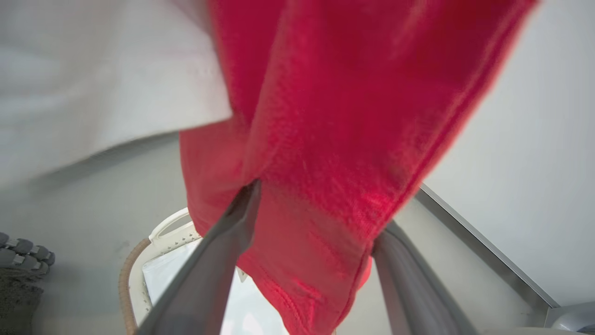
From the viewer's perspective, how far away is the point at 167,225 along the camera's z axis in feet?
1.184

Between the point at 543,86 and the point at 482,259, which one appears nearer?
the point at 543,86

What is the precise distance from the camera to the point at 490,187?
0.460m

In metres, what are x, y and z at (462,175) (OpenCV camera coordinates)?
(0.365, 0.017, 0.494)

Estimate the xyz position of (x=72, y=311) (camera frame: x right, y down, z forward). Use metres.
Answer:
(-0.409, 0.262, 0.391)

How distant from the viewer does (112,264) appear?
0.448 m

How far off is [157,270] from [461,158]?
24.86 inches

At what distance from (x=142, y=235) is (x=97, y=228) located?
0.323 feet

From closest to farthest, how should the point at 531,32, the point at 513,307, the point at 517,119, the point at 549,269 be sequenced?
the point at 531,32, the point at 517,119, the point at 549,269, the point at 513,307

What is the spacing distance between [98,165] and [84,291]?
0.304 meters

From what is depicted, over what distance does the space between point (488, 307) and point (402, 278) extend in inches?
26.59

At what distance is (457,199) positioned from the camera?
20.67 inches

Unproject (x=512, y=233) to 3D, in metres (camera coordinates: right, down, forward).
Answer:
(0.456, 0.139, 0.464)

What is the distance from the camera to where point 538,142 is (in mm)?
372

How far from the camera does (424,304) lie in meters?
0.058

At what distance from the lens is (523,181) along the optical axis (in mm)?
412

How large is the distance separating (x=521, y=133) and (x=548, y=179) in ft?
0.311

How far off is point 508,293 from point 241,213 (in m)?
0.755

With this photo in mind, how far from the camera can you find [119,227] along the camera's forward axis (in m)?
0.492

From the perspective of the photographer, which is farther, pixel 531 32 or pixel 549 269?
pixel 549 269

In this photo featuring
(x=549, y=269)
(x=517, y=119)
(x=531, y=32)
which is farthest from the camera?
(x=549, y=269)

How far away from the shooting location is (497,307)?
19.99 inches
